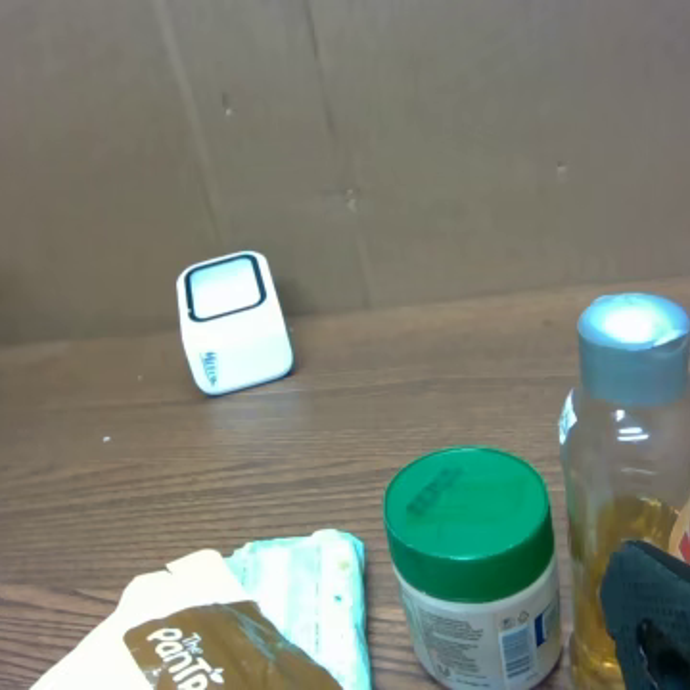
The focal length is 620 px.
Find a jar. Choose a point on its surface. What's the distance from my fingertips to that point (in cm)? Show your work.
Where the fingertips would meet: at (307, 570), depth ≈ 9.5 cm
Jar: at (464, 505), depth ≈ 24.2 cm
Ahead = object depth − fingertip depth = 24.2 − 9.5 = 14.7 cm
Right of the fingertips ≈ 6.1 cm
Down from the fingertips ≈ 2.9 cm
Straight-line distance = √(ahead² + right² + down²) = √(14.7² + 6.1² + 2.9²) = 16.2 cm
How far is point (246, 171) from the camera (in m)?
0.621
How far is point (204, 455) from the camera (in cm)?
47.4
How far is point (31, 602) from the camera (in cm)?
37.0
